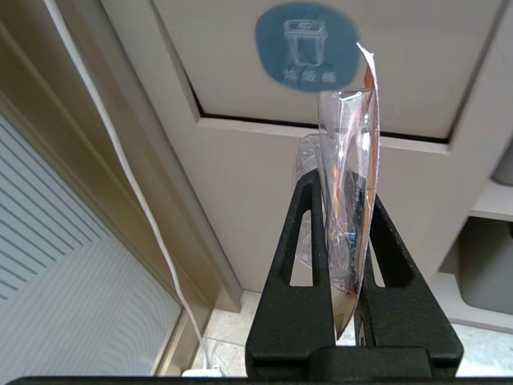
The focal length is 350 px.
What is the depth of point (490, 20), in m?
0.274
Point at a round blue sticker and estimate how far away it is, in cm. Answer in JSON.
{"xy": [305, 35], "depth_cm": 31.8}
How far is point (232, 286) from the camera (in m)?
0.778
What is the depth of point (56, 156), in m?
0.402
